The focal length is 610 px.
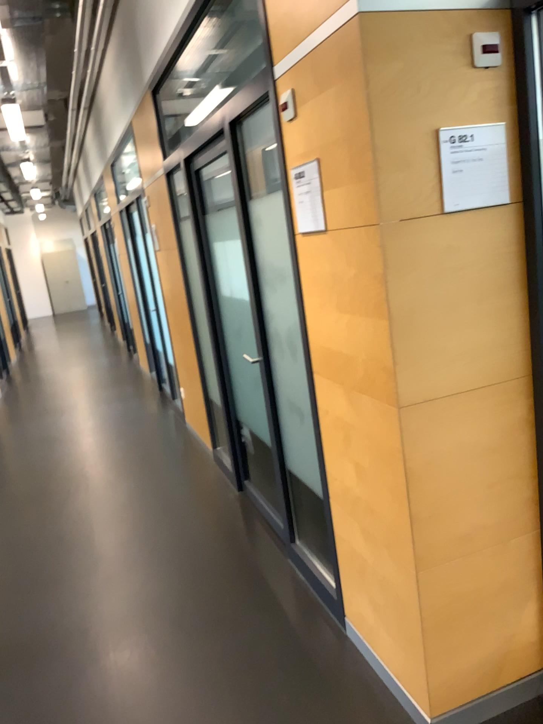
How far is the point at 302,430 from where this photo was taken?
2.50 m

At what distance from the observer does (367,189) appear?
1.56 m

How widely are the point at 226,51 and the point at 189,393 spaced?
2571mm

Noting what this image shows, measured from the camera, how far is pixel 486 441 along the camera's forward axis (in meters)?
1.79

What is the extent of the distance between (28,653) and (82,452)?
2.54 meters

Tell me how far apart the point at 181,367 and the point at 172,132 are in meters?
1.81

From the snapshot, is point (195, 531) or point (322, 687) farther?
point (195, 531)

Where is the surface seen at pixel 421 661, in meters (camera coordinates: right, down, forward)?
(0.45, 0.92, 1.81)

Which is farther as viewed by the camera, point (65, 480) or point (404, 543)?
point (65, 480)

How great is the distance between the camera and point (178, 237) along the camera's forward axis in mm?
4117

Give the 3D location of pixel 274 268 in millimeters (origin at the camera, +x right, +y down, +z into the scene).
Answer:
(17, -347, 2463)

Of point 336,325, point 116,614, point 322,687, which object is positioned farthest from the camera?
point 116,614

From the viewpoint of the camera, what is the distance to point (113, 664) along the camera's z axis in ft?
7.89

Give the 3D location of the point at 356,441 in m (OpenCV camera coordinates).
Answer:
(0.27, 0.28, 1.94)

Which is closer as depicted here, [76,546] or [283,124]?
[283,124]

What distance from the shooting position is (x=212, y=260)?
353cm

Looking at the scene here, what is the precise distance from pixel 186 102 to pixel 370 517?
3769mm

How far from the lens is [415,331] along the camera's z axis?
1.65 meters

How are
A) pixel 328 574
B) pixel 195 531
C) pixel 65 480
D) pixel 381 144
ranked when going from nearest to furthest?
pixel 381 144 → pixel 328 574 → pixel 195 531 → pixel 65 480

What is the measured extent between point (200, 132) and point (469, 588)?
2222mm

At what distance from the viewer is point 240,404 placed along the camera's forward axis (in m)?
3.49

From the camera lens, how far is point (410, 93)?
60.7 inches

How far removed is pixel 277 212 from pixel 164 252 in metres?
2.32
